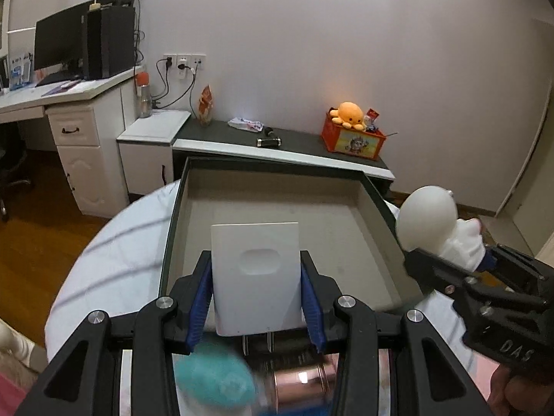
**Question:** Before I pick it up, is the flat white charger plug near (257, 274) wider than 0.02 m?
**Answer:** Yep

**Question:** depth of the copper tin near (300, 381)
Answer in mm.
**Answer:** About 137 mm from the camera.

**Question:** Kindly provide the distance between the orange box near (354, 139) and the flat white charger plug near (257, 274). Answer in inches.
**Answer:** Straight line: 49.4 in.

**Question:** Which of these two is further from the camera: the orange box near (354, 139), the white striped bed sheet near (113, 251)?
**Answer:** The orange box is further away.

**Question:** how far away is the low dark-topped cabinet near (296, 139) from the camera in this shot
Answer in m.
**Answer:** Somewhere near 1.279 m.

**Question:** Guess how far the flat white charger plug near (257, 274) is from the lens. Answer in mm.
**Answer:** Roughly 104 mm.

